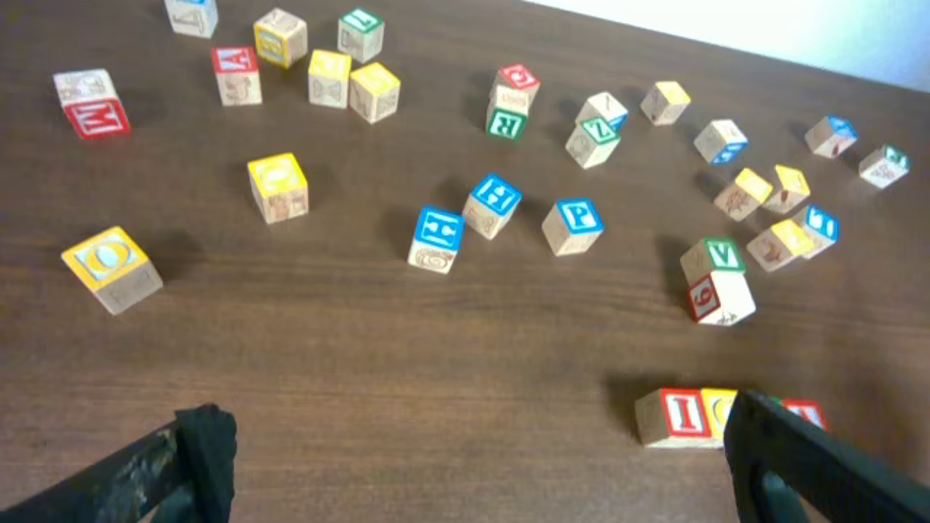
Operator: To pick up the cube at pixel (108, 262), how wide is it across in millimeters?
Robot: 42 millimeters
